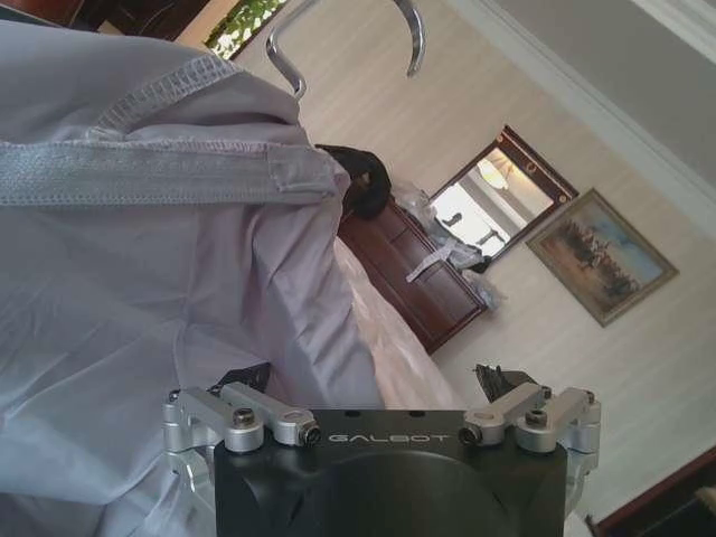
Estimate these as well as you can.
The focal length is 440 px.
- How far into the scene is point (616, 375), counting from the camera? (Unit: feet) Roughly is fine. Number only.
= 10
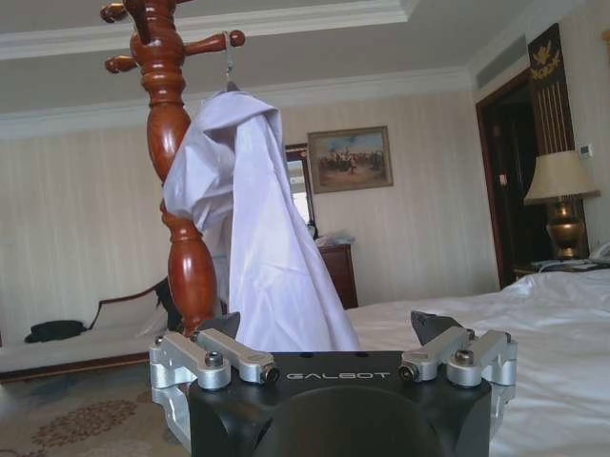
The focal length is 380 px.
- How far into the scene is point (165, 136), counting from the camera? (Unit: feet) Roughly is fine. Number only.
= 2
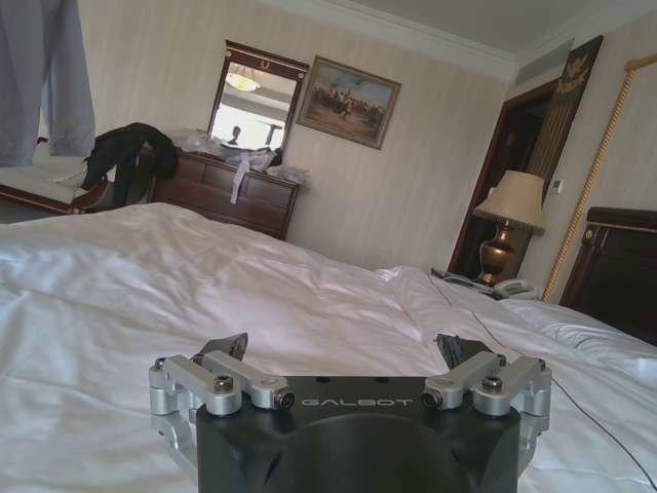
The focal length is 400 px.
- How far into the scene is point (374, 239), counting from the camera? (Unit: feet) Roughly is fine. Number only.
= 13
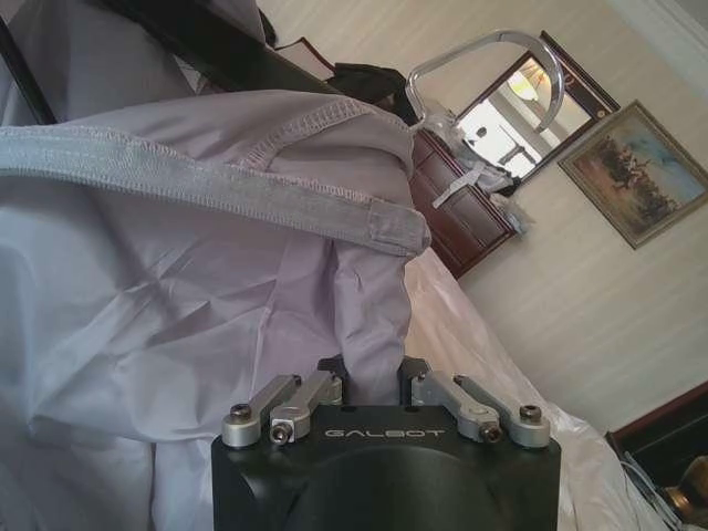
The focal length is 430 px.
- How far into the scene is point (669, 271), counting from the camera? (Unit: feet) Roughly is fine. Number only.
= 10
